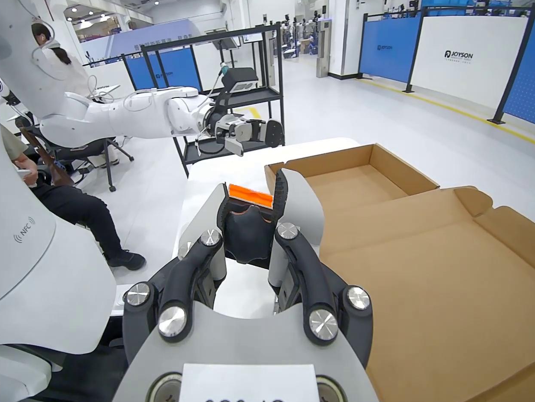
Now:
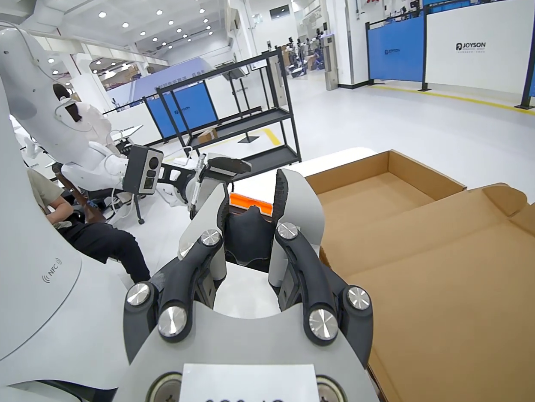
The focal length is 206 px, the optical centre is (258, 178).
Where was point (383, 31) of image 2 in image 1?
[379, 25]
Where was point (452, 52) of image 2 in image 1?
[440, 58]
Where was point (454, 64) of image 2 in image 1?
[440, 71]
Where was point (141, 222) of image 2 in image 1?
[112, 189]
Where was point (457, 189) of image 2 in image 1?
[431, 187]
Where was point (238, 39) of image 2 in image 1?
[232, 7]
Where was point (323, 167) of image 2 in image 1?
[308, 153]
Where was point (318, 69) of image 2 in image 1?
[311, 54]
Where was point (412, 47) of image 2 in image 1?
[404, 47]
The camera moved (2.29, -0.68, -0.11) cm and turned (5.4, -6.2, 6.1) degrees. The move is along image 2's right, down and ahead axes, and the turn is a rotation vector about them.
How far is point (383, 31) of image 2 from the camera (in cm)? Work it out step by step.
Match in image 1: (379, 25)
Lens distortion: too large to triangulate
Depth ≈ 294.3 cm
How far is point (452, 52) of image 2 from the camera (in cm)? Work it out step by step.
Match in image 1: (440, 58)
Lens distortion: too large to triangulate
Depth ≈ 228.3 cm
